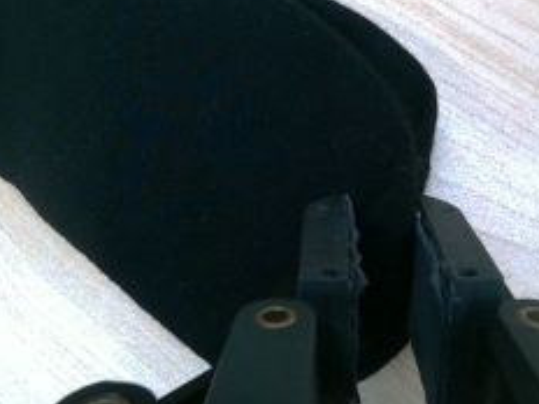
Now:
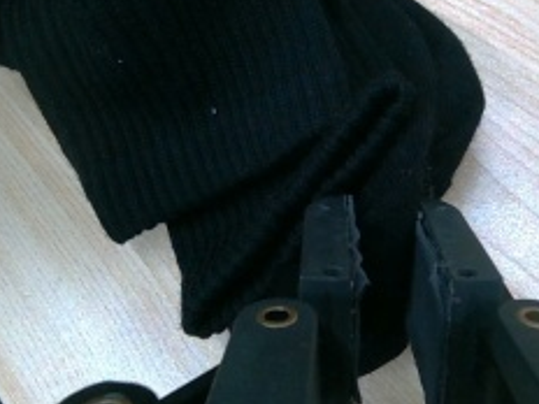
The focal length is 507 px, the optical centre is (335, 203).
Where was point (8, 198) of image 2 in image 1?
out of view
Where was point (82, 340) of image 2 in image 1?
out of view
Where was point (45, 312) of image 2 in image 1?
out of view
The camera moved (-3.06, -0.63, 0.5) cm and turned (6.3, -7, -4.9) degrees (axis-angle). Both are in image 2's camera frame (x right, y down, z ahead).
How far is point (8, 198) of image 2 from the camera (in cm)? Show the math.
Match in image 1: out of view, so can't triangulate
Estimated depth ~ 16.5 cm
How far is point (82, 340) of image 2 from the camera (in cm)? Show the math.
Match in image 1: out of view, so can't triangulate
Estimated depth ~ 14.6 cm
